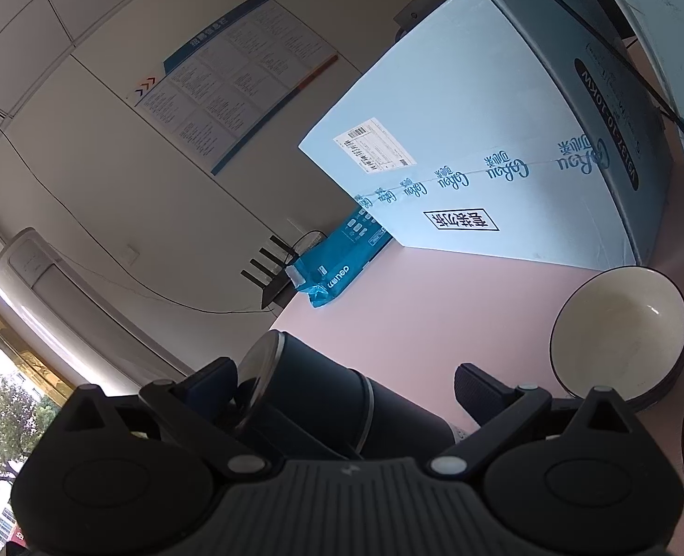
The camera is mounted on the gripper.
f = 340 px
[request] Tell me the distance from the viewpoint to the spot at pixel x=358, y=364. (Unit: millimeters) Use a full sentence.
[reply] From the viewpoint of this photo, the spot at pixel x=358, y=364 is 510 millimeters away.
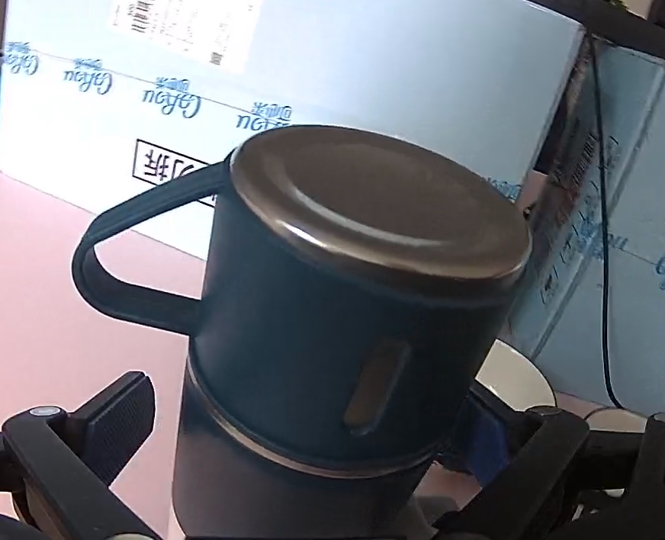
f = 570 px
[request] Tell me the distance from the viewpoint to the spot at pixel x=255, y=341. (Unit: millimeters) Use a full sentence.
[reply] From the viewpoint of this photo, the spot at pixel x=255, y=341 is 103 millimeters away.
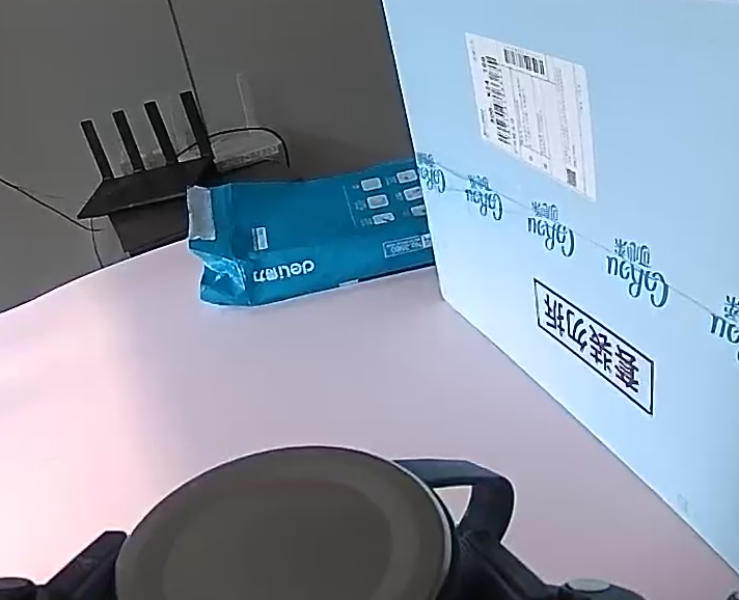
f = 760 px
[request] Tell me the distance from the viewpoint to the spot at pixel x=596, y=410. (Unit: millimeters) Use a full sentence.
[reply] From the viewpoint of this photo, the spot at pixel x=596, y=410 is 471 millimeters away.
